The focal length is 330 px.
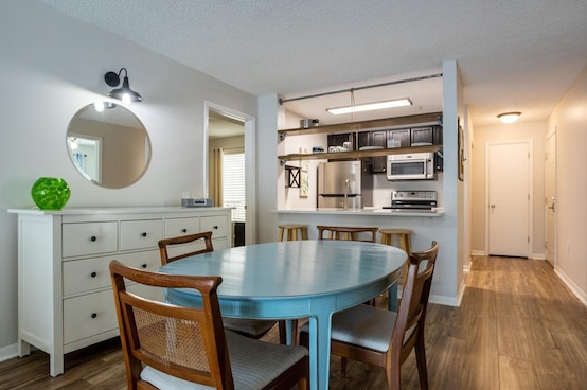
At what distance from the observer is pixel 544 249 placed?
18.6ft

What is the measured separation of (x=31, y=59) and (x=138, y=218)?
128cm

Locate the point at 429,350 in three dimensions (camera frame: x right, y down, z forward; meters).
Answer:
(0.95, 1.08, 2.26)

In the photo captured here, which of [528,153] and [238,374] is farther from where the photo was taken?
[528,153]

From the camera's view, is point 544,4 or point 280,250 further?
point 544,4

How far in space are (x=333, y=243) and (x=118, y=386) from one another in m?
1.51

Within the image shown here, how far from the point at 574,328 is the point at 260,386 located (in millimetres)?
2918

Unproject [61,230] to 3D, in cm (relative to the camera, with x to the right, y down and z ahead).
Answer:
(-137, 21, 199)

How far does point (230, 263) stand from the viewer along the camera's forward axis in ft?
5.16

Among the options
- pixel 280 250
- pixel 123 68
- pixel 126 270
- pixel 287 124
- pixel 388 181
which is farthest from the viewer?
pixel 388 181

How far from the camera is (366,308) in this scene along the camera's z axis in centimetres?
169

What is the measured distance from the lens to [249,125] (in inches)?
176

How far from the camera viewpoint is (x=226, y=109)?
13.1 feet

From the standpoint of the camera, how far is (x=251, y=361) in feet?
3.74

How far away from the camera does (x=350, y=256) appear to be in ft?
5.65

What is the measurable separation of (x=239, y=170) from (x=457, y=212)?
390cm

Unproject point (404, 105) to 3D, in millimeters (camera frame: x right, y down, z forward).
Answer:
(1562, -1255, 4694)

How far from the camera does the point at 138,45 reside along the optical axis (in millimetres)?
3016

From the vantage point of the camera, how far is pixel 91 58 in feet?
8.76

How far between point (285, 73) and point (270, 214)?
68.8 inches

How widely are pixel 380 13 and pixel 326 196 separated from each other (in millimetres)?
3539

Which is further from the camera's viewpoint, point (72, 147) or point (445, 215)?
point (445, 215)

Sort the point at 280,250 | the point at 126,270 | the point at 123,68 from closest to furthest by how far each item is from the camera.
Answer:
the point at 126,270, the point at 280,250, the point at 123,68
